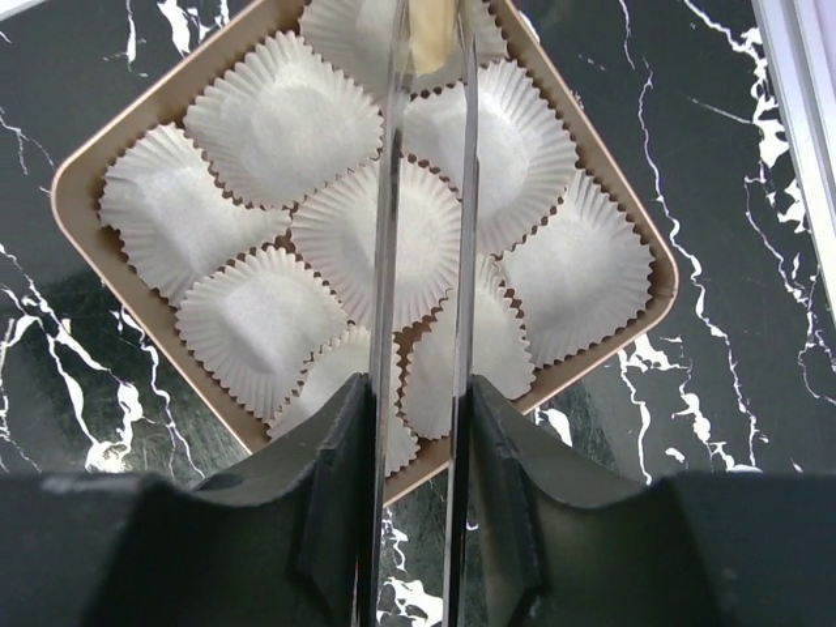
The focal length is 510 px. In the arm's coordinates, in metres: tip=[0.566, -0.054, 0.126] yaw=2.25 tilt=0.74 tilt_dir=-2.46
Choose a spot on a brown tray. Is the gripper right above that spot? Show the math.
Brown tray: at (76, 186)
Going straight down, the gripper lands at: (419, 340)
Gap right in the picture ~ -0.135 m
Gap up in the picture ~ 0.067 m
Picture right, in the arm's axes = (cos(yaw), sin(yaw)) = (cos(2.25), sin(2.25)) = (-0.628, 0.778)
Picture up, in the arm's axes = (-sin(yaw), cos(yaw)) = (-0.778, -0.628)
Move = gap right * picture right + gap up * picture up = -0.135 * (-0.628, 0.778) + 0.067 * (-0.778, -0.628) = (0.033, -0.147) m
Target = tip + move = (0.566, -0.054) + (0.033, -0.147) = (0.599, -0.201) m
Distance to move = sqrt(0.033**2 + (-0.147)**2) = 0.151 m
Lined up (within 0.02 m)? 0.151 >= 0.02, so no
